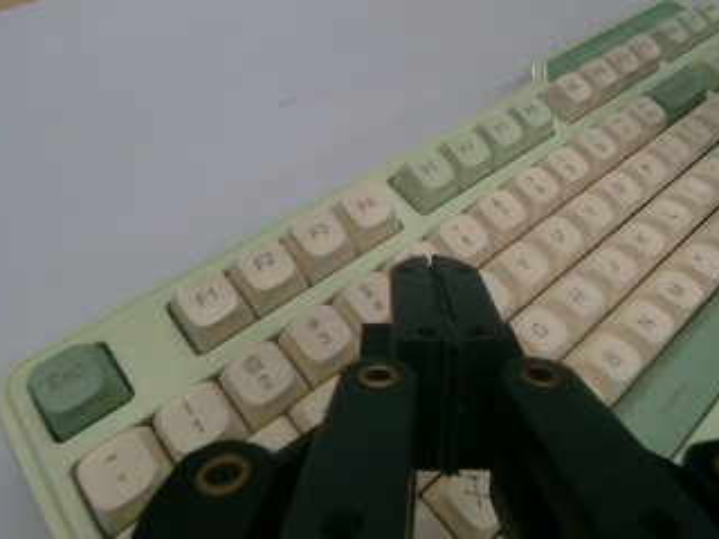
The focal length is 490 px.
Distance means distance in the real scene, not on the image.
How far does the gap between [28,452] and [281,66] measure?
22.0 centimetres

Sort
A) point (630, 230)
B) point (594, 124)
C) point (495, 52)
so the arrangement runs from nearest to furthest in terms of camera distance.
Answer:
1. point (630, 230)
2. point (594, 124)
3. point (495, 52)

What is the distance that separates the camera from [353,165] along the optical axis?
0.23 meters

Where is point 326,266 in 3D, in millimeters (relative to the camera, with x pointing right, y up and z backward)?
(-10, 1, -150)

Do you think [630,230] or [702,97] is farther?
[702,97]

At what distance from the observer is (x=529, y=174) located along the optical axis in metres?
0.17

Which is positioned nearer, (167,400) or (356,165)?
(167,400)

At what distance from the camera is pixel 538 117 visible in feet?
0.62

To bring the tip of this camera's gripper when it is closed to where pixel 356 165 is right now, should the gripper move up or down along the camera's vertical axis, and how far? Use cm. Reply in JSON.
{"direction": "up", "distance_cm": 5.6}

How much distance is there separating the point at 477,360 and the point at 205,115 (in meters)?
0.21

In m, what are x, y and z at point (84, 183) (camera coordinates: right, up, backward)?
(-0.118, 0.037, -0.214)

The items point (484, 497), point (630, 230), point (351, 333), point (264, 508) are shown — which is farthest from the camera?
point (630, 230)

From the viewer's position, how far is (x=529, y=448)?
59mm

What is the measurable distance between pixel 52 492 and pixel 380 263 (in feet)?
0.34

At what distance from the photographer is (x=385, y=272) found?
0.15 metres

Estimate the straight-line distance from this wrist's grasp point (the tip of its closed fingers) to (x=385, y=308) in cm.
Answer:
2.8

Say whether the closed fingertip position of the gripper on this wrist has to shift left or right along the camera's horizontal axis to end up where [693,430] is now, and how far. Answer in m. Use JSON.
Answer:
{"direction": "right", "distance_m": 0.079}

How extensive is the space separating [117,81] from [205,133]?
0.213 feet

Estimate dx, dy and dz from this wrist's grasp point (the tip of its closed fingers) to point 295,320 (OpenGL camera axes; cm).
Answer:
(-3.1, -0.6, -2.2)

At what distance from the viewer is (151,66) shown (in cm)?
26.7

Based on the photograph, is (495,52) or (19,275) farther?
(495,52)

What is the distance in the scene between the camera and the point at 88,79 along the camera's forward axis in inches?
10.14

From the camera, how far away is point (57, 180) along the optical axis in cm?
21.4

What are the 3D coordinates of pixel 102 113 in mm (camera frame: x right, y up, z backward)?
(-125, 76, -242)

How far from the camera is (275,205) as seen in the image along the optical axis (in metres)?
0.21

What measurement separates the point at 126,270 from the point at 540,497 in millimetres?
170

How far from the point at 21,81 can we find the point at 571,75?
0.27 meters
